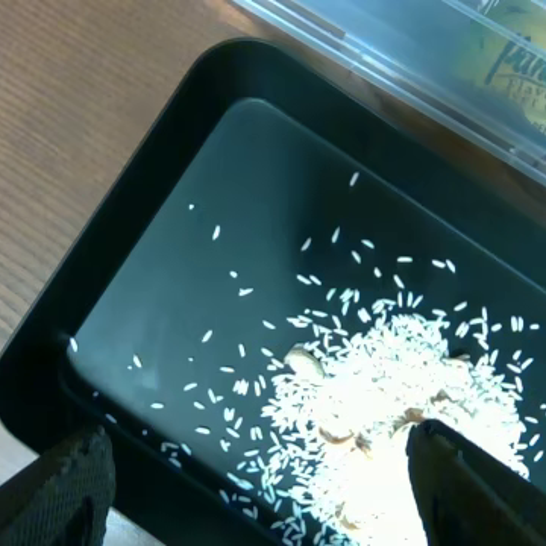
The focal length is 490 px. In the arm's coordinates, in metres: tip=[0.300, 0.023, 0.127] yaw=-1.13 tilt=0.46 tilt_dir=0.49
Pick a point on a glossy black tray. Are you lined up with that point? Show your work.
Glossy black tray: at (152, 213)
Where the gripper would land: (259, 348)
Offset right in the image ≈ -0.051 m
Offset up in the image ≈ 0.063 m
Image right, in the arm's axes = (cos(yaw), sin(yaw)) = (cos(-1.13), sin(-1.13)) = (0.427, -0.904)
Image up, in the arm's axes = (-sin(yaw), cos(yaw)) = (0.904, 0.427)
Move = offset right × image right + offset up × image up = -0.051 × (0.427, -0.904) + 0.063 × (0.904, 0.427) = (0.035, 0.073) m
Goal = tip + move = (0.300, 0.023) + (0.035, 0.073) = (0.335, 0.096) m
Distance to move = √(0.035² + 0.073²) = 0.081 m
Lined up (within 0.02 m)? 0.081 ≥ 0.02, so no
